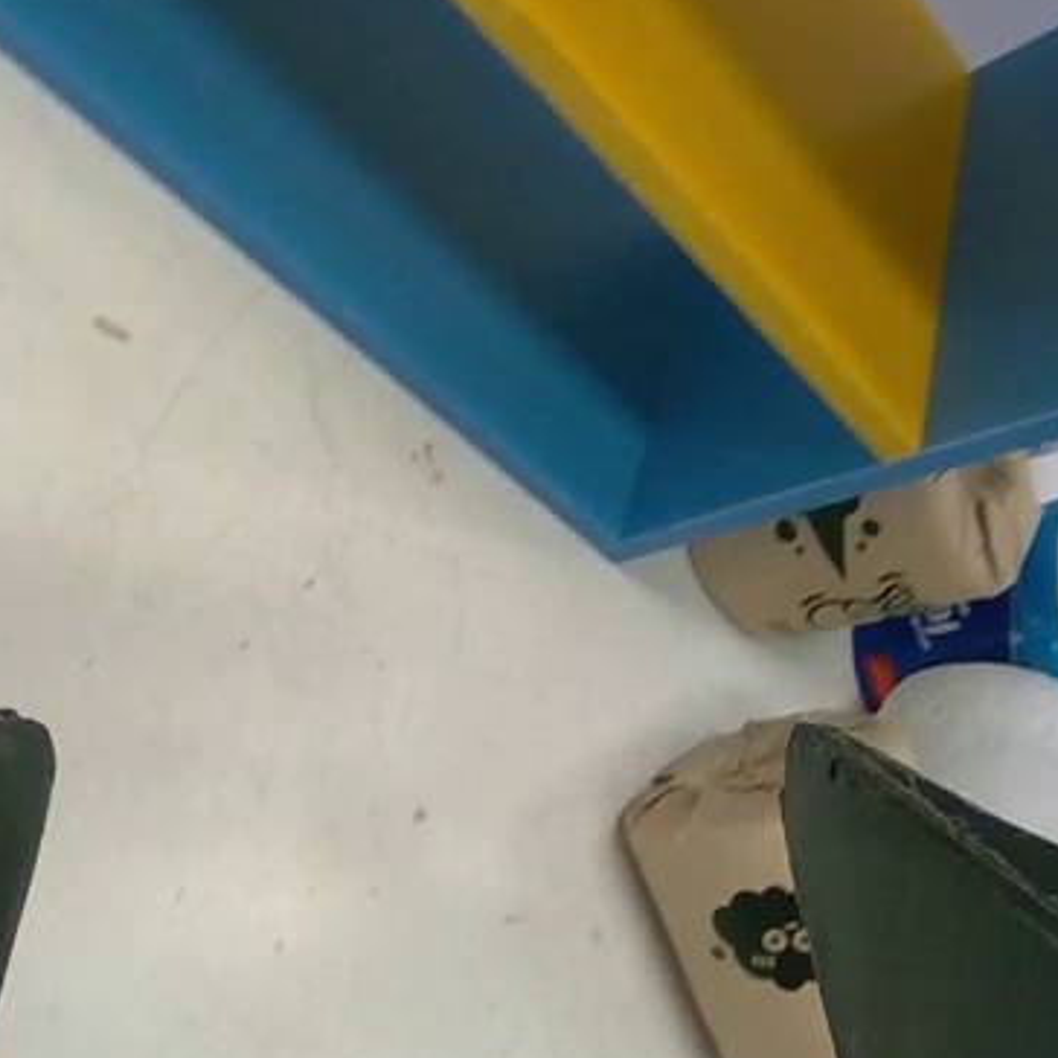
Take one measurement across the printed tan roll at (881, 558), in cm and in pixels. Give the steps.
True size ≈ 13.4 cm
Endpoints: (718, 605), (1037, 514)
Size in pixels = √((1037 - 718)² + (605 - 514)²) = 332 px
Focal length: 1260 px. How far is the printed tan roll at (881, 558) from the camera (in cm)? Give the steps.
Distance = focal length × true size / size in pixels = 1260 × 13.4 / 332 = 50.9 cm
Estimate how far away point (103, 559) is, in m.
0.37
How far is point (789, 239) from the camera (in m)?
0.38
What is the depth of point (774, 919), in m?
0.43
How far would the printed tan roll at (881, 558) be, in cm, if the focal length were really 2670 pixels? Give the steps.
Distance = focal length × true size / size in pixels = 2670 × 13.4 / 332 = 107.8 cm
